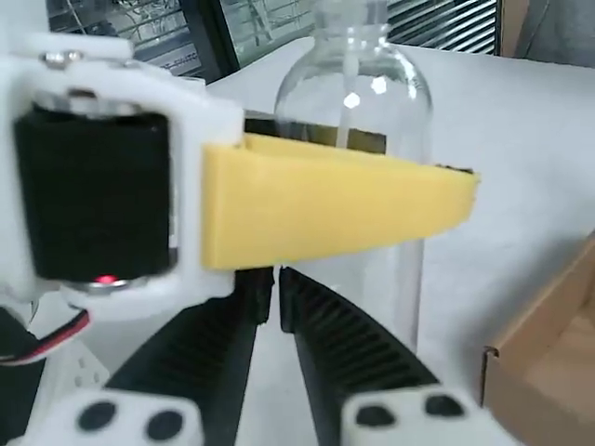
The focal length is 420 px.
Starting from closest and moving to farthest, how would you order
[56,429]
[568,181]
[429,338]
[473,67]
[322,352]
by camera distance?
[56,429]
[322,352]
[429,338]
[568,181]
[473,67]

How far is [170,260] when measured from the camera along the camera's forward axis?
3.33 inches

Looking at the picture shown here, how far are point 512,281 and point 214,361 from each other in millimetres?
229

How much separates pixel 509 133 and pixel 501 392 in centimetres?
28.6

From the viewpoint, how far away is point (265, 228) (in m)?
0.084

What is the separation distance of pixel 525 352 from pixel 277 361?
0.136 metres

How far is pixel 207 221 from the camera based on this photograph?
80mm

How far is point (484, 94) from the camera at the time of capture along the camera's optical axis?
0.491 meters

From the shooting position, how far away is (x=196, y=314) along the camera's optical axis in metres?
0.107

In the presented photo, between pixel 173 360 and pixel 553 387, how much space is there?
0.663 feet

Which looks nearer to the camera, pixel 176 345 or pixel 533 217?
pixel 176 345

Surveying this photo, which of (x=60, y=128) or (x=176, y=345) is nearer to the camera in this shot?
(x=60, y=128)

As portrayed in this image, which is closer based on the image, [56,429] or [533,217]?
[56,429]

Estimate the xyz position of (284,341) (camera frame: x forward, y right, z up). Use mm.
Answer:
(264, -14, -74)

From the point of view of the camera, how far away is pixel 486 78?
0.526 metres

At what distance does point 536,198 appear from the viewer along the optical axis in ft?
1.065

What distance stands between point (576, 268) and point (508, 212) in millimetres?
103

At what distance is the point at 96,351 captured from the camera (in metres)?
0.292

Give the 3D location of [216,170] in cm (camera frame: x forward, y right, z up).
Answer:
(7.6, -1.6, 1.0)

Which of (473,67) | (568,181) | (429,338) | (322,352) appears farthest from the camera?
(473,67)

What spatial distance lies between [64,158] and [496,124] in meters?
0.436

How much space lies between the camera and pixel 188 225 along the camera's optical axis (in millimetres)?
82

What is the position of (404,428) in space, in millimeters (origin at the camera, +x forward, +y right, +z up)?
(73, 17, -36)
